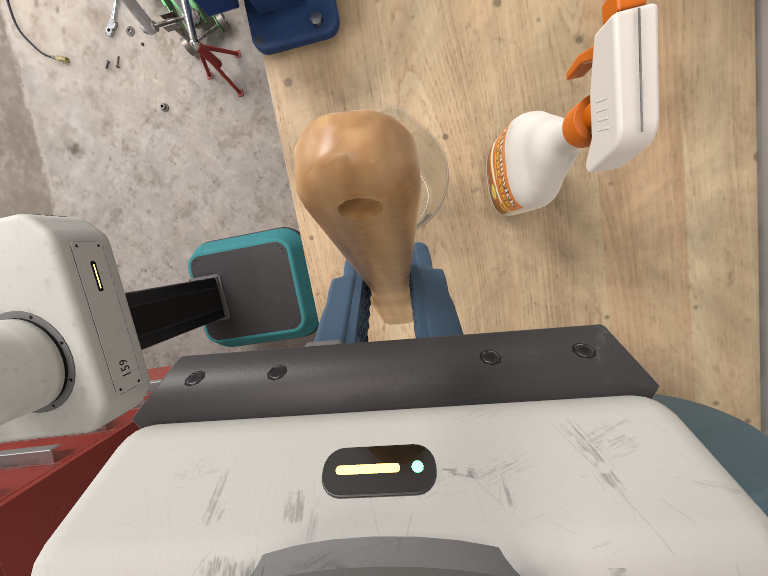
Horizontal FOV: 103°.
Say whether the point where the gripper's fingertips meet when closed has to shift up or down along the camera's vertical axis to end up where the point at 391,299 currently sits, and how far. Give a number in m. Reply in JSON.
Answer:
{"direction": "down", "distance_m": 0.020}

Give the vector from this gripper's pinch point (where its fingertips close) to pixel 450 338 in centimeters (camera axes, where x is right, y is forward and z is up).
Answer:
(1.4, -8.7, -2.7)

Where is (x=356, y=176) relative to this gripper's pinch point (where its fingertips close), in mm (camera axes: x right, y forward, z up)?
(-7, -115, 4)

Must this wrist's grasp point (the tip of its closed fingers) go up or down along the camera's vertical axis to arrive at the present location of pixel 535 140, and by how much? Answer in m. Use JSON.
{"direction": "up", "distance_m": 0.125}

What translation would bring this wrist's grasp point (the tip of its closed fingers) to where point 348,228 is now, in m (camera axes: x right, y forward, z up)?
(-0.010, -0.098, -0.001)

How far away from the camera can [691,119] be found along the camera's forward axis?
40.9 centimetres

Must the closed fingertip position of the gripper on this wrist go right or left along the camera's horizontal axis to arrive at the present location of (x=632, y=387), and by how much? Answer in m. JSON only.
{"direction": "right", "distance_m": 0.046}

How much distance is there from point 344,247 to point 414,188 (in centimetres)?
3.0

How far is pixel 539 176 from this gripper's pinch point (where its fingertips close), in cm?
22.7

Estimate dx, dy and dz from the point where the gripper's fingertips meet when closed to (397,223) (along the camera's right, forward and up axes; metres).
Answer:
(0.000, -0.098, 0.000)

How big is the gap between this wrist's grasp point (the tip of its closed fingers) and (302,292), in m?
1.063

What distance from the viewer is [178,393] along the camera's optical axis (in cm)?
7.1

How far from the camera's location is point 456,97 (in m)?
0.434

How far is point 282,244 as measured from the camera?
1141 mm

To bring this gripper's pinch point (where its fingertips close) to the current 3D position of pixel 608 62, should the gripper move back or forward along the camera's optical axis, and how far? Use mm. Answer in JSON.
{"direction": "forward", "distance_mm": 22}

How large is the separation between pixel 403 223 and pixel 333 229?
1.5cm

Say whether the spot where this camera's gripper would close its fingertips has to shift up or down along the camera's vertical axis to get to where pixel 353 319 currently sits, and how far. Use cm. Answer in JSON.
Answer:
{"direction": "down", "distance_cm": 2.5}

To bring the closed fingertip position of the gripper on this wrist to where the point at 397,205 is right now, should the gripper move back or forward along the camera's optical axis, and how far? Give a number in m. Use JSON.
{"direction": "back", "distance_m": 0.106}

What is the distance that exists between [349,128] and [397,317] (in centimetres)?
20.5

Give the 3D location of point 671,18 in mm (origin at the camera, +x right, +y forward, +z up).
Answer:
(373, 395, 350)
